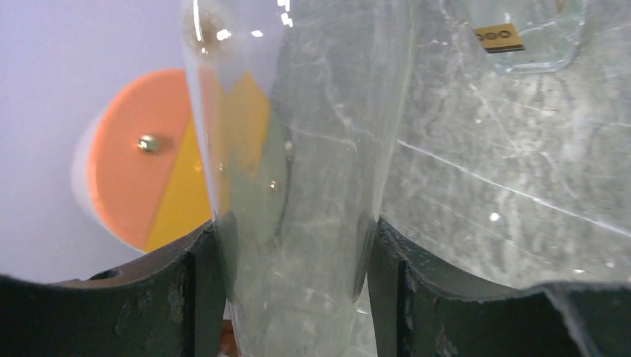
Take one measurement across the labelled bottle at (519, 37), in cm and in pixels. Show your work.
Physical size: about 9.1 cm
Edges: (478, 37), (580, 37)
Size in pixels = 580 - 478 = 102 px
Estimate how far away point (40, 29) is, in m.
0.443
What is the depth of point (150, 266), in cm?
8.2
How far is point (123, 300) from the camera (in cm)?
5.8
